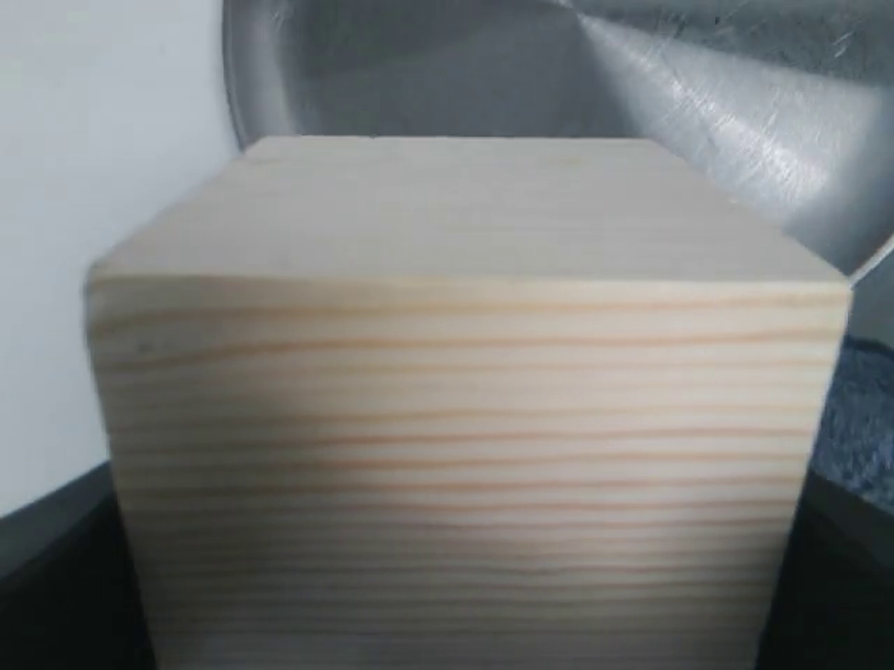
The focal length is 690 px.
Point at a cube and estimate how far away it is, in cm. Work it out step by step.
Pixel: (461, 420)
Edge pixels: (101, 403), (822, 403)
Size in the image = 822 − 101 = 721 px
Actual size ≈ 6.9 cm
Distance from the camera = focal length × actual size / size in the image = 690 × 6.9 / 721 = 6.6 cm
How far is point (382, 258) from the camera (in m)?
0.065
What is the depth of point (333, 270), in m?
0.062
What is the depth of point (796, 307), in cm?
6.2
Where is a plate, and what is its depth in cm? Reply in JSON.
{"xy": [697, 112], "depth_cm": 23.4}
